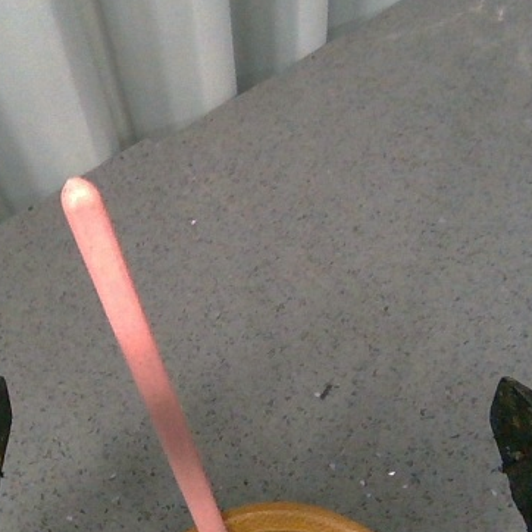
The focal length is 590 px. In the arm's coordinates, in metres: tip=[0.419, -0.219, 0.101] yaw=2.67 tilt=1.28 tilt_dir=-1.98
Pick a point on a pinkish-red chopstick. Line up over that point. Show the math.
Pinkish-red chopstick: at (90, 221)
Where the gripper would land: (269, 528)
Gap right in the picture ≈ -0.024 m
Gap up in the picture ≈ 0.027 m
Picture right, in the arm's axes = (cos(yaw), sin(yaw)) = (cos(2.67), sin(2.67)) = (-0.891, 0.454)
Picture up, in the arm's axes = (-sin(yaw), cos(yaw)) = (-0.454, -0.891)
Move = gap right × picture right + gap up × picture up = -0.024 × (-0.891, 0.454) + 0.027 × (-0.454, -0.891) = (0.009, -0.035) m
Goal = tip + move = (0.419, -0.219) + (0.009, -0.035) = (0.428, -0.254) m
Length of the move = √(0.009² + (-0.035)²) = 0.036 m
Already lined up (within 0.02 m)? 0.036 ≥ 0.02, so no
